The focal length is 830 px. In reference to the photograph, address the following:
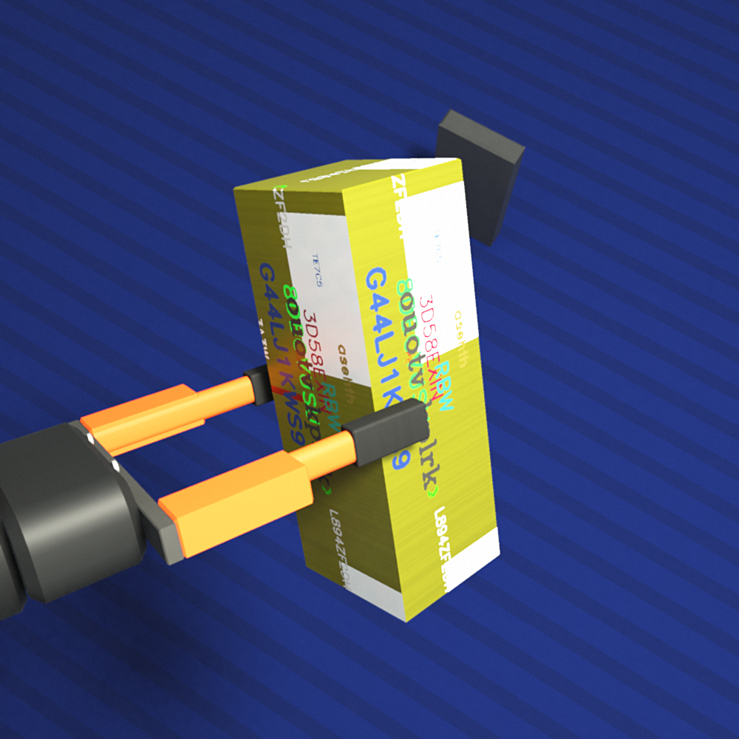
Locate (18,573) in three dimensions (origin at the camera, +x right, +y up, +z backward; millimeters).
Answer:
(-118, -69, -279)

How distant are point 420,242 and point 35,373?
1.169 metres

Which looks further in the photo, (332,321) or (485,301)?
(485,301)

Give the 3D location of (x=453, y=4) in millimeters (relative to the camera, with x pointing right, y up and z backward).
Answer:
(160, 694, -1575)

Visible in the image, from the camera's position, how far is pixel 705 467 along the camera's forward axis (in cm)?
129.6

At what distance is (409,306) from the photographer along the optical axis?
333mm

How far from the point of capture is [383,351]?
12.89 inches

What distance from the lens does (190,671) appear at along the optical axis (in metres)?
1.208

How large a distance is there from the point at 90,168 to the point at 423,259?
128.8 cm

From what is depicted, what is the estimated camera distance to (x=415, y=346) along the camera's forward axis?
33.9 cm

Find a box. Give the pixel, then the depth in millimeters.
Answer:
(369, 347), 322 millimeters

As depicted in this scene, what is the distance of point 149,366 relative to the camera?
4.445 feet

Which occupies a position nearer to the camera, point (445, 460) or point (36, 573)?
point (36, 573)

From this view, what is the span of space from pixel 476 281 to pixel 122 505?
1165 mm

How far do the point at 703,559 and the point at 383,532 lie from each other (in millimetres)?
1049

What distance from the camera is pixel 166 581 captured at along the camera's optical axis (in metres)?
1.248

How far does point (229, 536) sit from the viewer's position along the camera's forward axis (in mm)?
283

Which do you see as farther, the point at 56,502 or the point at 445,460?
the point at 445,460
